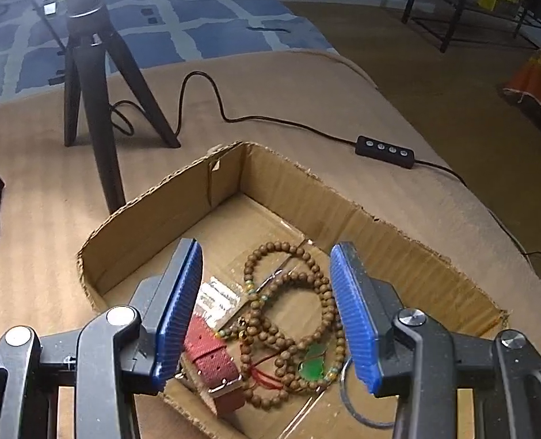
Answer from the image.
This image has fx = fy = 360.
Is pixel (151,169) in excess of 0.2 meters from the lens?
Yes
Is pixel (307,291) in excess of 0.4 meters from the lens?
No
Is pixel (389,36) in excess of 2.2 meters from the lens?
No
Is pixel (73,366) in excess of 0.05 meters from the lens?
Yes
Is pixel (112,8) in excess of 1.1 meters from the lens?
No
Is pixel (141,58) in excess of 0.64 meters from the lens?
No
